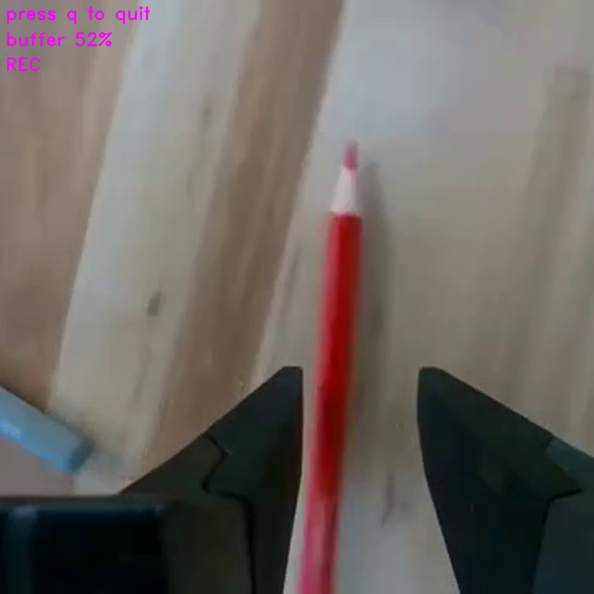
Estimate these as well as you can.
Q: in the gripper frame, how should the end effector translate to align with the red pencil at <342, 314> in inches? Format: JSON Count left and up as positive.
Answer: {"left_in": 0.2, "up_in": 0.6}
